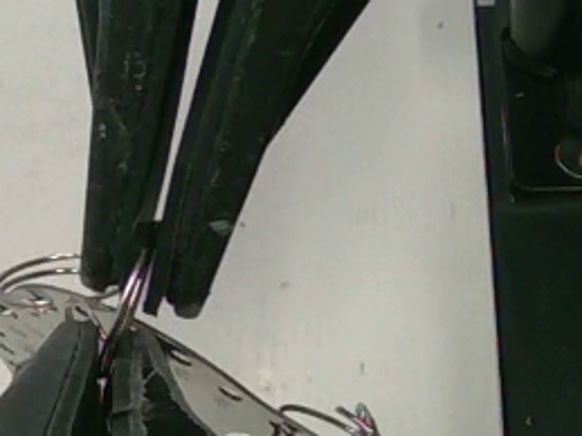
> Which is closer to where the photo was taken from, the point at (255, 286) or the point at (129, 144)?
the point at (129, 144)
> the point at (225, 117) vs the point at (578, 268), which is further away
the point at (578, 268)
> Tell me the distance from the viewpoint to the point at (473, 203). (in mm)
about 487 millimetres
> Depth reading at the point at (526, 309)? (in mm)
about 442 millimetres
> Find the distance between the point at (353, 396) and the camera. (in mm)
about 425 millimetres
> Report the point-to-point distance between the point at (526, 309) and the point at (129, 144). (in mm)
about 343 millimetres
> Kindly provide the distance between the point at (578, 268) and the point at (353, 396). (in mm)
about 116 millimetres
